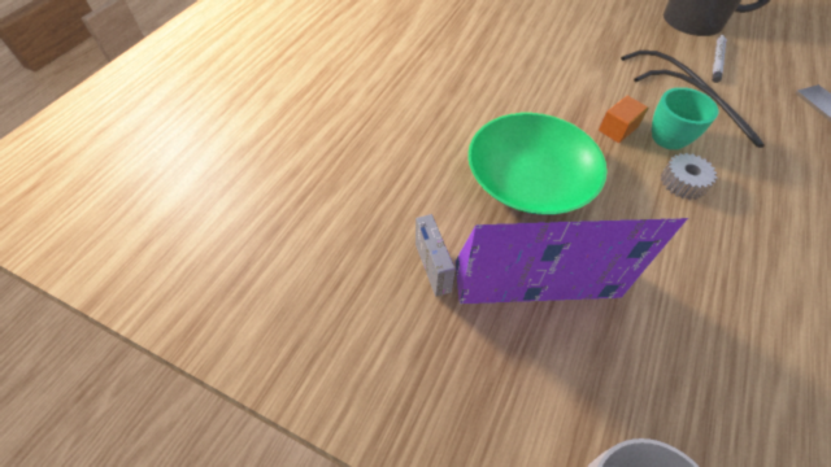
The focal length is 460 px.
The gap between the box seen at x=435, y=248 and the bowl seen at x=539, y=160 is 6.2 cm.
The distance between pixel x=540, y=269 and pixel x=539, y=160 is 16.8 cm.
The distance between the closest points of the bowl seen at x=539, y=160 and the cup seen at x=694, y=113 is 7.5 cm.
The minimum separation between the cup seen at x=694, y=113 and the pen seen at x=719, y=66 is 10.0 cm.
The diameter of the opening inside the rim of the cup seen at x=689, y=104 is 4.7 cm.
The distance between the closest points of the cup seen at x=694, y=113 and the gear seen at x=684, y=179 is 1.6 cm.
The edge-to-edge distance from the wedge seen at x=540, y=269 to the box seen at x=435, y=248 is 0.6 cm.
